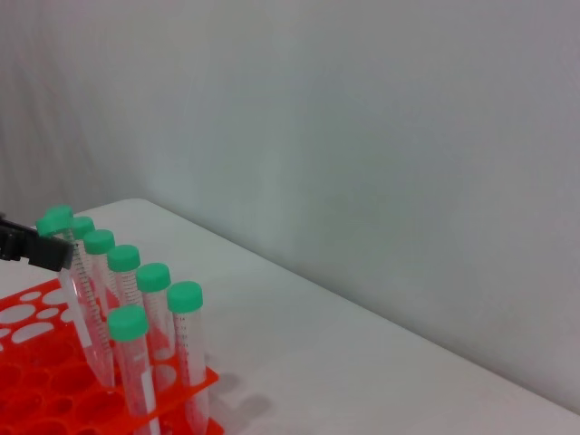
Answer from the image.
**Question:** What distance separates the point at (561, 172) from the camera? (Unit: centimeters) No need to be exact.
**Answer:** 37 centimeters

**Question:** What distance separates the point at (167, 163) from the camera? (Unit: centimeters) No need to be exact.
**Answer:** 74 centimeters

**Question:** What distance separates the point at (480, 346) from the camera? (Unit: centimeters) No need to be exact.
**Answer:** 47 centimeters

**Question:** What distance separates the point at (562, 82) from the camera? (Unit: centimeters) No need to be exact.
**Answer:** 35 centimeters

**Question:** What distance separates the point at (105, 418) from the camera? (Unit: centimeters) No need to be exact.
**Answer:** 35 centimeters

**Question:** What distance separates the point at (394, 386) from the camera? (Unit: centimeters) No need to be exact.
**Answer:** 44 centimeters

